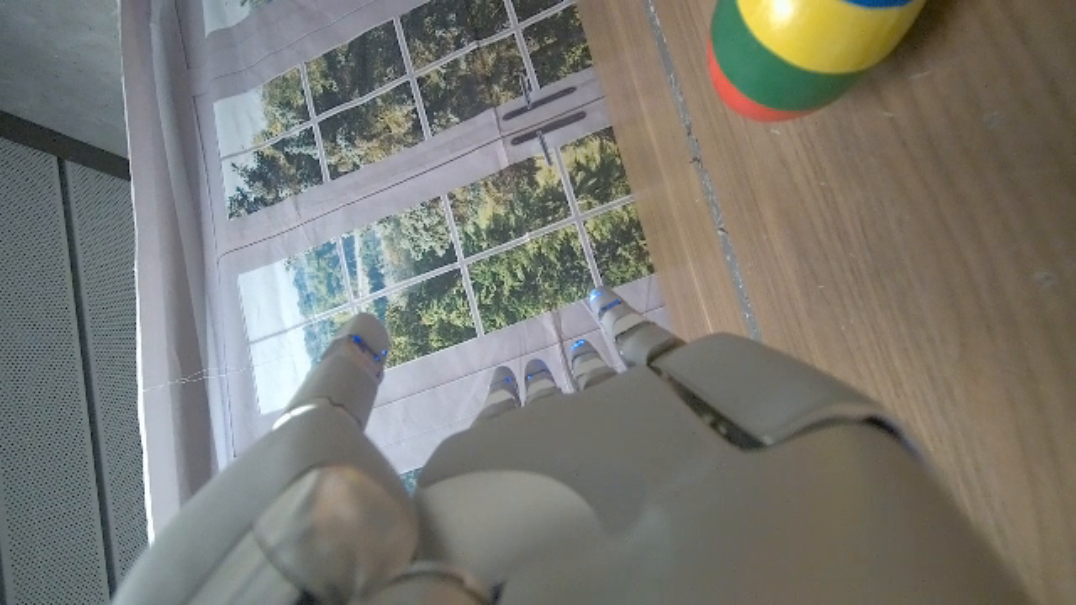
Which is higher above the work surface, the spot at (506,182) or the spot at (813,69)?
spot at (506,182)

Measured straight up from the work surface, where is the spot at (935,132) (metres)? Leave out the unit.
0.000

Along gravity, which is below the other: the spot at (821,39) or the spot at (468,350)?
spot at (821,39)

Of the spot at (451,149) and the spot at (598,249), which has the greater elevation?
spot at (451,149)

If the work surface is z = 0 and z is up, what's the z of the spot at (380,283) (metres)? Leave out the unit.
0.428

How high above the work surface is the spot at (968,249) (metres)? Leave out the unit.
0.000

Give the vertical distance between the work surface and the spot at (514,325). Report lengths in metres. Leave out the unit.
0.225

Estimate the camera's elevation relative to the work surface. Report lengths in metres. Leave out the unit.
0.132

